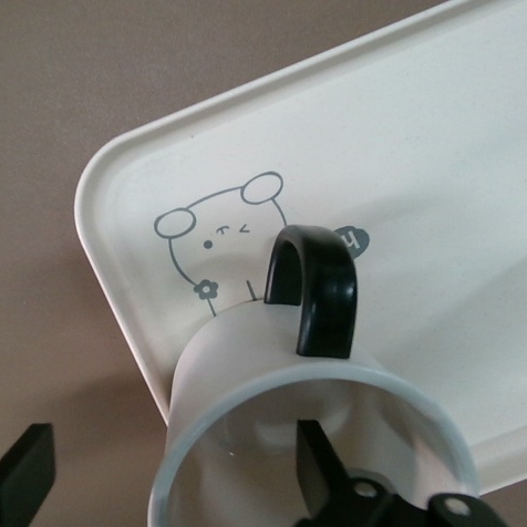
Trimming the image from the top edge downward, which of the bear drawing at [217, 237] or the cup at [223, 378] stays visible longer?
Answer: the cup
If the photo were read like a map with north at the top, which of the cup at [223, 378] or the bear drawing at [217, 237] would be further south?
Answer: the cup
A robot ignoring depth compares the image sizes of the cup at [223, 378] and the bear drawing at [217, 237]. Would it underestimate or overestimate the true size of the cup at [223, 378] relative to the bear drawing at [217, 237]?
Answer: overestimate
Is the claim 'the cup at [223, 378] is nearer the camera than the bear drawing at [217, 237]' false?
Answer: no
